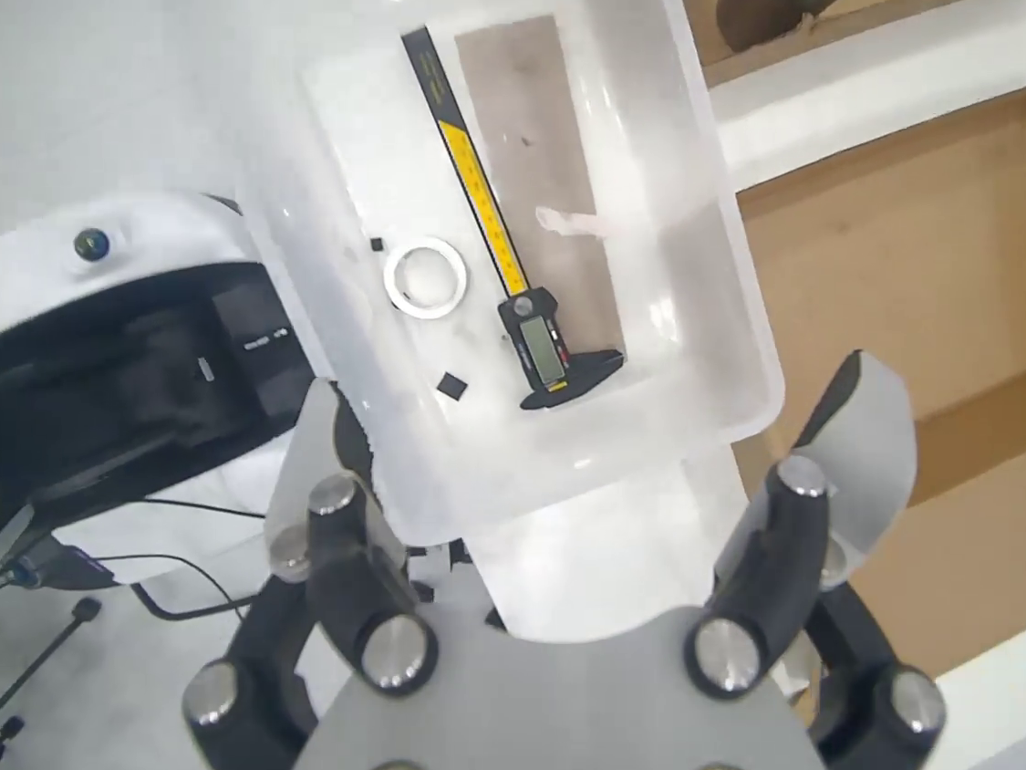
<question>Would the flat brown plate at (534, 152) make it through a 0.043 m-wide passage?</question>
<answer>no</answer>
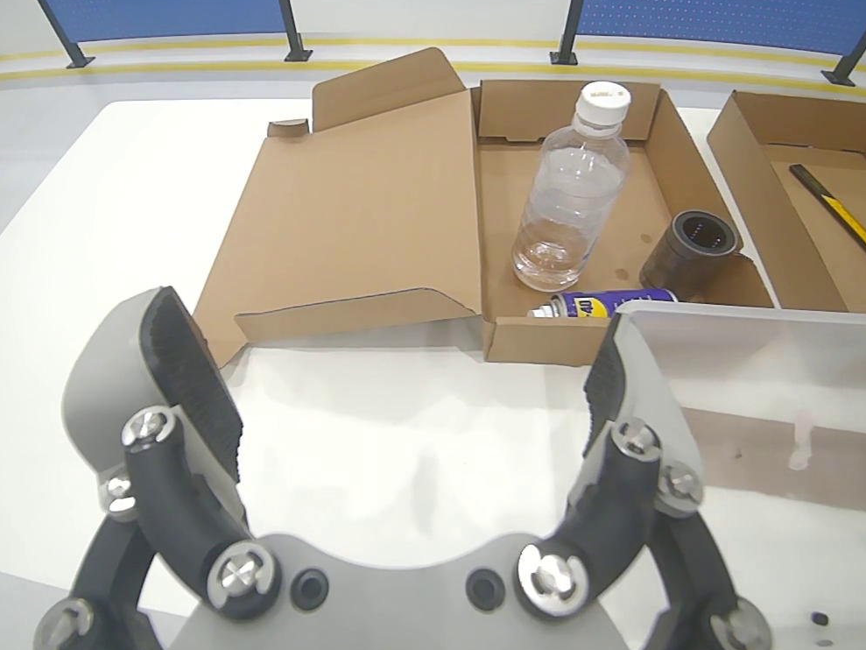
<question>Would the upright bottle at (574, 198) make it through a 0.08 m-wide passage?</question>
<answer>yes</answer>
